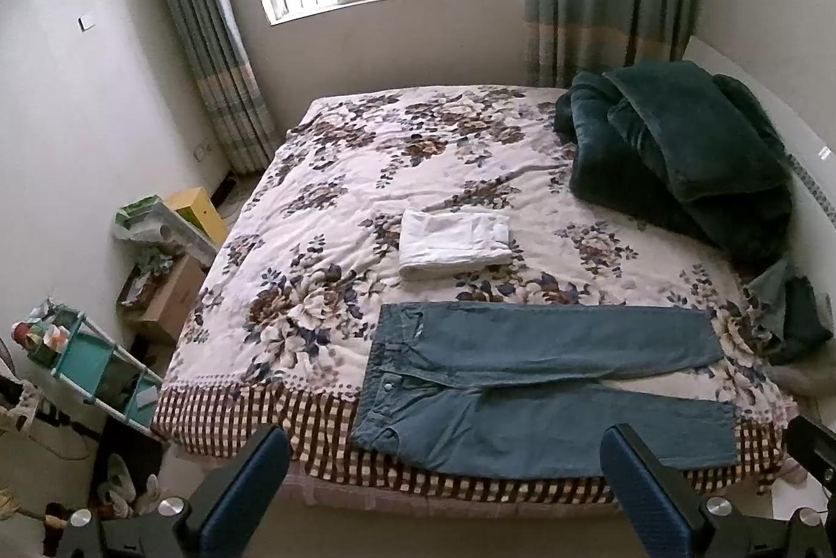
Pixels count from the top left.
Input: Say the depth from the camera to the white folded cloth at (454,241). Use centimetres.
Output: It's about 95.6 cm away.
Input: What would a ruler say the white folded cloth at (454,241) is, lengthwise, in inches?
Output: I'd guess 11.2 in.
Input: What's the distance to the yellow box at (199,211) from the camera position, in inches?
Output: Looks like 66.1 in.
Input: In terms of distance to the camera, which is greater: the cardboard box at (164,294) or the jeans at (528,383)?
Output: Farther: the cardboard box
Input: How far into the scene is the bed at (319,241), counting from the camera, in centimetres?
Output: Approximately 103.8 cm.
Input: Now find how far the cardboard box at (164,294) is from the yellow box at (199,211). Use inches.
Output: Somewhere around 20.5 in.
